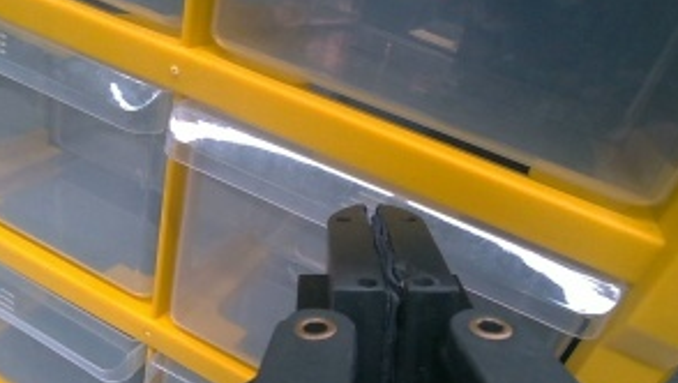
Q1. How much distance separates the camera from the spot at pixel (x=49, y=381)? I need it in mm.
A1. It's roughly 217 mm from the lens.

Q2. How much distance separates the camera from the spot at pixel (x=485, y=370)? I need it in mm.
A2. It's roughly 63 mm from the lens.

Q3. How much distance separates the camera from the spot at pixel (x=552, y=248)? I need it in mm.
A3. It's roughly 110 mm from the lens.

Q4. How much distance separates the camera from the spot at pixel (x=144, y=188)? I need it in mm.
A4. It's roughly 155 mm from the lens.

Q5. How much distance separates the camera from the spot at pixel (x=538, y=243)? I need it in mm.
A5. It's roughly 111 mm from the lens.

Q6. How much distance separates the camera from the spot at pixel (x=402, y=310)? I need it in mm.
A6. It's roughly 79 mm from the lens.

